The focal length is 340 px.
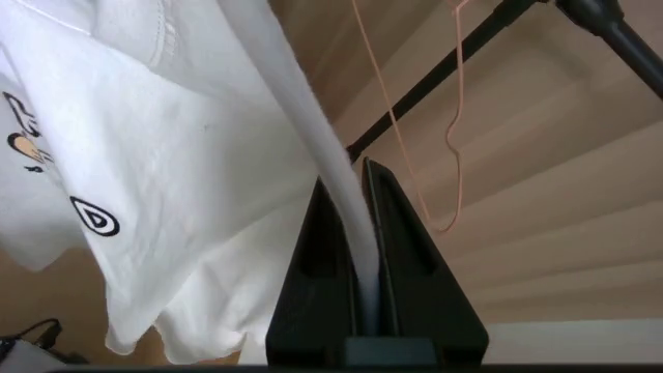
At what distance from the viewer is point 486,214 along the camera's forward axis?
0.854 metres

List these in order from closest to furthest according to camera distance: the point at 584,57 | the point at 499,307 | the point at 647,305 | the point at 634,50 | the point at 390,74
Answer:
the point at 634,50 < the point at 584,57 < the point at 390,74 < the point at 647,305 < the point at 499,307

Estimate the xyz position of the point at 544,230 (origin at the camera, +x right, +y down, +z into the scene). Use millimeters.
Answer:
(531, 104, 814)

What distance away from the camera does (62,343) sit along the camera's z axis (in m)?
0.883

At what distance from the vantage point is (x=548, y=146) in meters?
0.631

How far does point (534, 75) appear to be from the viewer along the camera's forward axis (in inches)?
21.27

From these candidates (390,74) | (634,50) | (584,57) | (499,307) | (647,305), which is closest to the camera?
(634,50)

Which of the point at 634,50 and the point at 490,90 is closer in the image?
the point at 634,50

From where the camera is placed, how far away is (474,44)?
13.59 inches

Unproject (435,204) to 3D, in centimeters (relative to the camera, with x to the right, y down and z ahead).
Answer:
(28.8, 4.5, 90.1)

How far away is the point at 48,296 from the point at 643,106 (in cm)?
138.9

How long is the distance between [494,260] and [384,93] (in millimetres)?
645

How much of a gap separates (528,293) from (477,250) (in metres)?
0.265

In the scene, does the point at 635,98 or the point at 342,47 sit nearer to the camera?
the point at 635,98

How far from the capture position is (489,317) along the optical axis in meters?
1.315

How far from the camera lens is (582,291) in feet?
3.097

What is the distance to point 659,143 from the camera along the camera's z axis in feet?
1.783

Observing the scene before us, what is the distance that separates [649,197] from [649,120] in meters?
0.200

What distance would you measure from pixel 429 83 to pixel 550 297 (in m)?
0.976

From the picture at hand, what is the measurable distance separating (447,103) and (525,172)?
0.231 m

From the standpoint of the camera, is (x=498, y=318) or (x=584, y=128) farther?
(x=498, y=318)

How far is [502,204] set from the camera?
2.623 ft

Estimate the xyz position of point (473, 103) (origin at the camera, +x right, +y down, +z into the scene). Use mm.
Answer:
(273, -160, 624)
